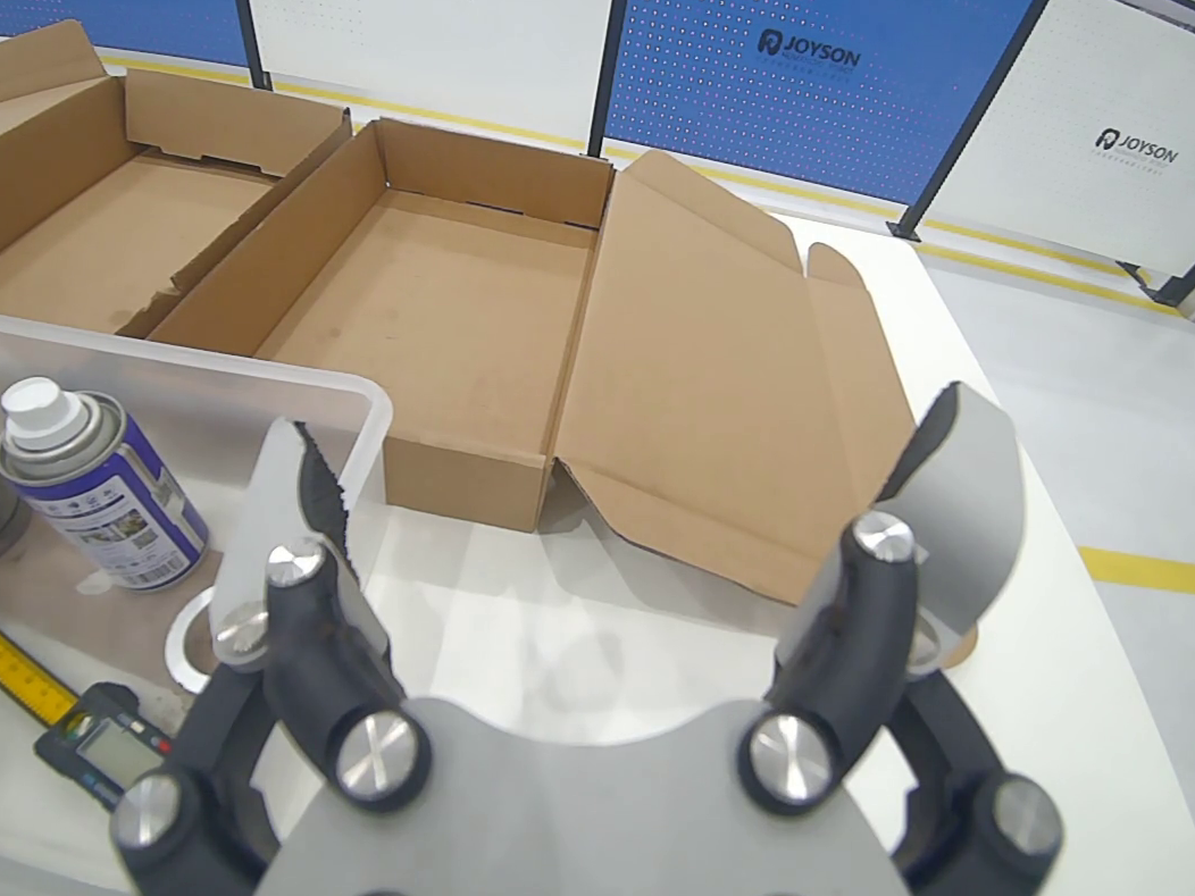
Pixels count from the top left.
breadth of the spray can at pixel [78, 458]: 44 mm.
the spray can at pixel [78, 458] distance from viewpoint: 182 mm.
